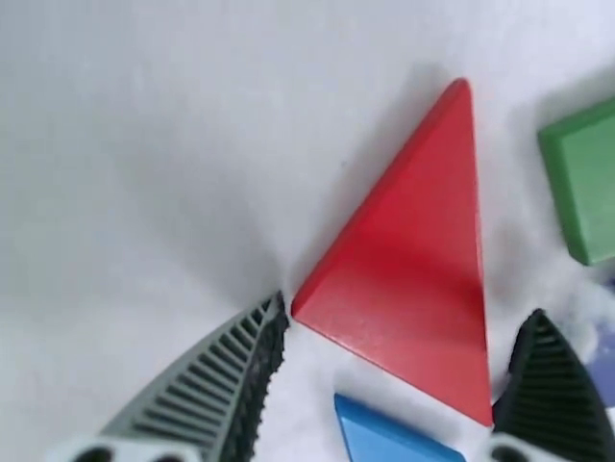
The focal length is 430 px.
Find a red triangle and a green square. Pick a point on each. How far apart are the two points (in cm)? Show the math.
Red triangle: at (408, 279), depth ≈ 10.8 cm
Green square: at (586, 188), depth ≈ 9.8 cm
Gap in the image plane ≈ 4.3 cm
Depth gap = 10.8 - 9.8 = 1.0 cm
Straight-line distance = √(gap in the image plane² + depth gap²) = √(4.3² + 1.0²) = 4.4 cm
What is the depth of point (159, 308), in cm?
11.7
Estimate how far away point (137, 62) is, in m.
0.096
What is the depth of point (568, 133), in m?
0.095
